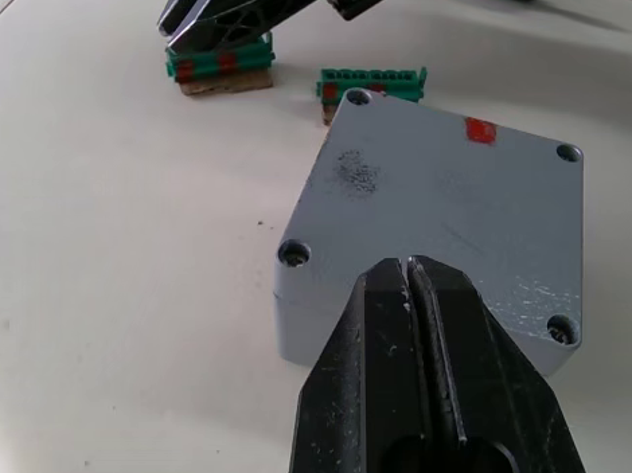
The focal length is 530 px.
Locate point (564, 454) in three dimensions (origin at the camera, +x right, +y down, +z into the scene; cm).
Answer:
(2.7, 2.4, 5.6)

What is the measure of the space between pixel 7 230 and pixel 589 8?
32.5cm

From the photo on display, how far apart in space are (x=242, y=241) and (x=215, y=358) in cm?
4.7

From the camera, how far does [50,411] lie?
16.5 centimetres

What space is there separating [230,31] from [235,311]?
114mm

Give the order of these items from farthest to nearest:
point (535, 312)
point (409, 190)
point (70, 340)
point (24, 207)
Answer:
1. point (24, 207)
2. point (70, 340)
3. point (409, 190)
4. point (535, 312)

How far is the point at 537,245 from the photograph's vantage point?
13.8 centimetres

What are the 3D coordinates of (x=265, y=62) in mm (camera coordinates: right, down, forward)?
(-23, -81, 248)

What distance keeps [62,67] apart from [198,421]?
0.602ft

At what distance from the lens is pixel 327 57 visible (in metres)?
0.267

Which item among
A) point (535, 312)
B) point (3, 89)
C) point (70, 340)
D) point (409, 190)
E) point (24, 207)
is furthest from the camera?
point (3, 89)

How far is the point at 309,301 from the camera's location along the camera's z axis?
139 mm

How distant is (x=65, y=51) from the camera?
0.859 ft

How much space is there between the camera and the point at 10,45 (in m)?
0.264

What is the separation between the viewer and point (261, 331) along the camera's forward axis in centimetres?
18.1

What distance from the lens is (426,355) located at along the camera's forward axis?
2.71 inches

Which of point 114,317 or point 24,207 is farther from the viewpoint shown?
point 24,207

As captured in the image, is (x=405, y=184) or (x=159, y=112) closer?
(x=405, y=184)

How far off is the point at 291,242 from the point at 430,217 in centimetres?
3.8

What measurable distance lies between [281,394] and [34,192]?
12.8 centimetres

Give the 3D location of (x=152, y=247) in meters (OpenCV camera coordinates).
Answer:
(-0.059, 0.004, 0.199)

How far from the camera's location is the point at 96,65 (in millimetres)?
256

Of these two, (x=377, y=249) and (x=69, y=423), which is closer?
(x=377, y=249)
